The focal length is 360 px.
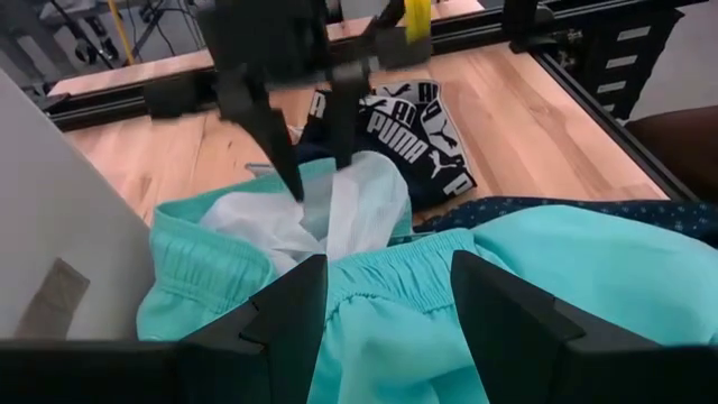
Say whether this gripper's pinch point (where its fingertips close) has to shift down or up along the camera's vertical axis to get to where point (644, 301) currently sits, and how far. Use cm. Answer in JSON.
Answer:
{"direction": "down", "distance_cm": 2.9}

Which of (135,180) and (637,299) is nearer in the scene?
(637,299)

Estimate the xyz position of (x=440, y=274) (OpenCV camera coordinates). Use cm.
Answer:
(4.4, 3.8, 20.3)

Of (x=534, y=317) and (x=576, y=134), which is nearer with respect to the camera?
(x=534, y=317)

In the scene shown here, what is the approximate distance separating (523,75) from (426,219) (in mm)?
295

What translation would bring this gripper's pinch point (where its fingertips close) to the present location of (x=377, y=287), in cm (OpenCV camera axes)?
(-0.2, 2.4, 8.2)

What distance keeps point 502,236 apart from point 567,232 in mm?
39

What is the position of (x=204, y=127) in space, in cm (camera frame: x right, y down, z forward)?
(-22.1, -11.1, 50.8)

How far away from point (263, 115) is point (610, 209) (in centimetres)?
27.3

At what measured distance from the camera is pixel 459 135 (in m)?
0.426

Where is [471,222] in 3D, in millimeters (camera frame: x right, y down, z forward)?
(84, 13, 280)

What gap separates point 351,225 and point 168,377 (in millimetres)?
205

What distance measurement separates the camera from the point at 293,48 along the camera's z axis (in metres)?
0.176

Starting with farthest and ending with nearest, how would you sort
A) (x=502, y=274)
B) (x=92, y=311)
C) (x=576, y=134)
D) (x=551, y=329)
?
(x=576, y=134)
(x=92, y=311)
(x=502, y=274)
(x=551, y=329)

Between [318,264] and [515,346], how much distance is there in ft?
0.161

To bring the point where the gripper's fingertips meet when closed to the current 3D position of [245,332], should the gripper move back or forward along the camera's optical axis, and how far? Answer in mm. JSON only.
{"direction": "back", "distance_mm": 49}

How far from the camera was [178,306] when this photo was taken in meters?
0.224

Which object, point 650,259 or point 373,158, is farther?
point 373,158

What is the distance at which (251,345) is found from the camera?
5.6 cm

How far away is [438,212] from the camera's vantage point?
1.122ft

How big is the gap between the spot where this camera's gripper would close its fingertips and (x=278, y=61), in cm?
12.5

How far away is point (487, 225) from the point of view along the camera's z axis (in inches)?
9.96

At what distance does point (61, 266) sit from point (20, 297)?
0.087 ft

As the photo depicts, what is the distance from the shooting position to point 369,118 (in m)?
0.405

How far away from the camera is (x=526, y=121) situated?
42.8 centimetres

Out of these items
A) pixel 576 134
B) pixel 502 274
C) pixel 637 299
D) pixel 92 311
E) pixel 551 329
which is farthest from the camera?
pixel 576 134

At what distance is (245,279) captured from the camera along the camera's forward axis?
0.692ft
